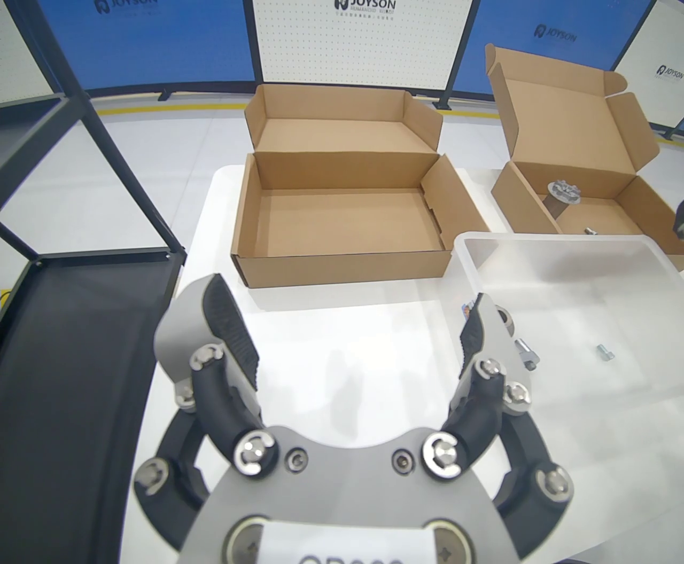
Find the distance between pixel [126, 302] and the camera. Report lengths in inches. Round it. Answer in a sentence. That's 17 inches.
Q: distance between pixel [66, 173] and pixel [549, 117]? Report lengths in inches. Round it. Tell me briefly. approx 75 inches
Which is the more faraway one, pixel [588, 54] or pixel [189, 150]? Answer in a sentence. The more distant is pixel [588, 54].
